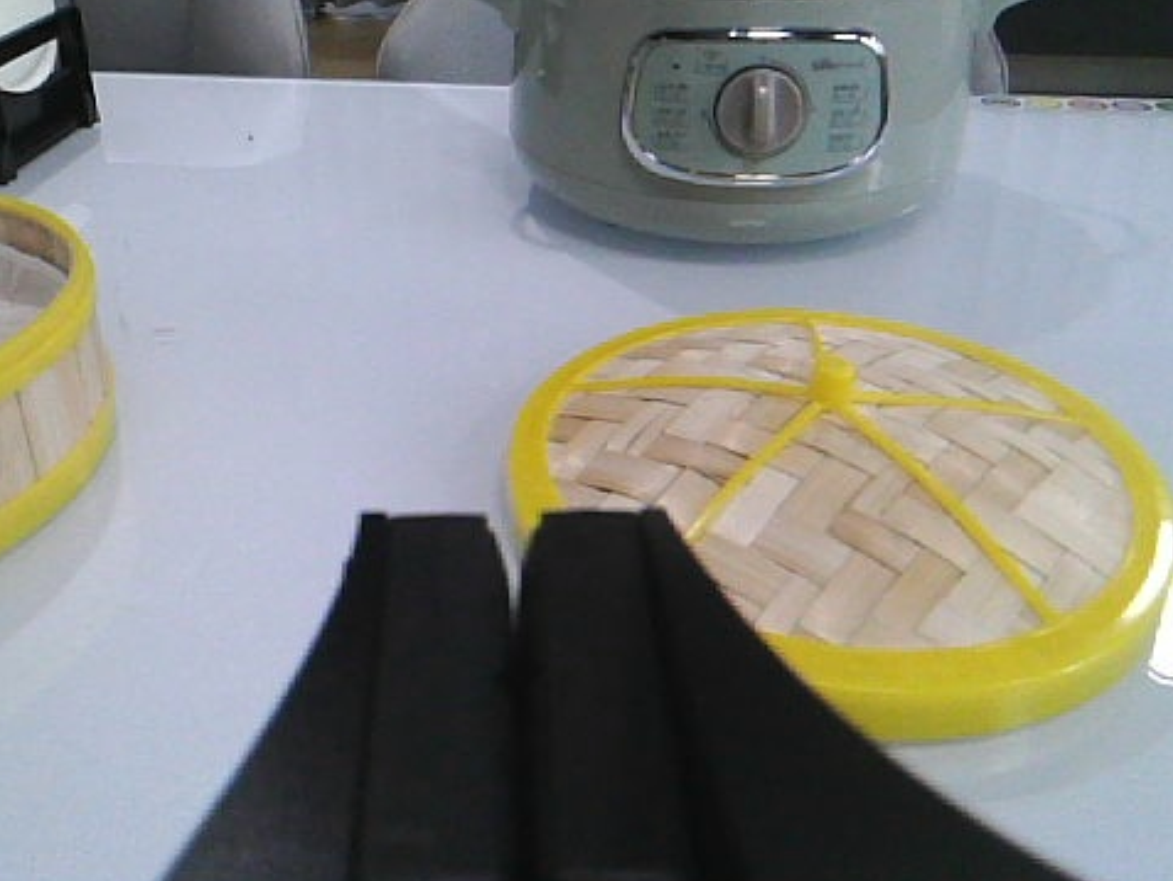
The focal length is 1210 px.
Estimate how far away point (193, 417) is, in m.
0.486
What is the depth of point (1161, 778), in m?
0.321
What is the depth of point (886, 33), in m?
0.553
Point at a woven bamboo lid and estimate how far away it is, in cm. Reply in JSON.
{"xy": [933, 522], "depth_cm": 36.7}
